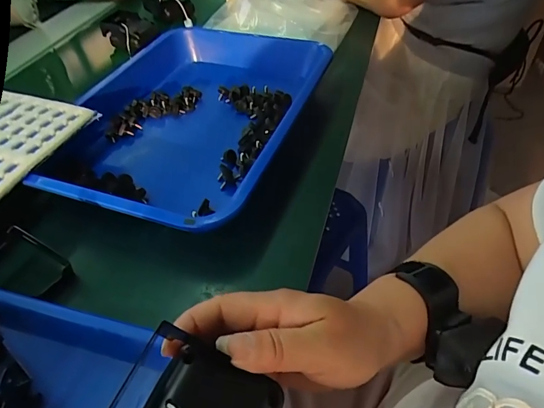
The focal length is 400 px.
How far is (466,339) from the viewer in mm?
250

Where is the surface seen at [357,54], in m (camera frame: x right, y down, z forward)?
(0.132, -0.229, 0.611)

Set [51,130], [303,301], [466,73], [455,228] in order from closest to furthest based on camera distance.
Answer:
[303,301], [455,228], [51,130], [466,73]

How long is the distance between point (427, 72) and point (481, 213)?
562 mm

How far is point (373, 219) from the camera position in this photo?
115.8cm

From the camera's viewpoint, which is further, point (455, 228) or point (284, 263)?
point (284, 263)

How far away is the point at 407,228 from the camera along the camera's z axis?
1188 millimetres

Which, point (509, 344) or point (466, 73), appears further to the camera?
point (466, 73)

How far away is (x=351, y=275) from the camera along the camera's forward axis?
1.144 m

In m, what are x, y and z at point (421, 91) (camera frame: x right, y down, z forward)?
(0.323, -0.243, 0.863)

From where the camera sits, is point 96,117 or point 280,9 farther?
point 280,9

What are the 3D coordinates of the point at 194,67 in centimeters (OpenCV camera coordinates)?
(-12.2, -21.6, 63.0)

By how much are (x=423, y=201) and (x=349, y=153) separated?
0.876 ft

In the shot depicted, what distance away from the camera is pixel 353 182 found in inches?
45.45

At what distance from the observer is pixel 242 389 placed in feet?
0.673

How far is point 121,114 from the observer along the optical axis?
0.518 m

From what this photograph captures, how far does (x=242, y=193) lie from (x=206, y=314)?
6.02 inches

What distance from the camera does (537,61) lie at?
176.0 cm

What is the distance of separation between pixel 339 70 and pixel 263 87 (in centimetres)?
12.1

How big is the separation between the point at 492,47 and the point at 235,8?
0.519 m

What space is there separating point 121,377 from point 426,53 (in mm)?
813

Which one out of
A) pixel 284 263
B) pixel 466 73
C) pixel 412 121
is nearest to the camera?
pixel 284 263

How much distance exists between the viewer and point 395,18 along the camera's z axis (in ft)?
2.467
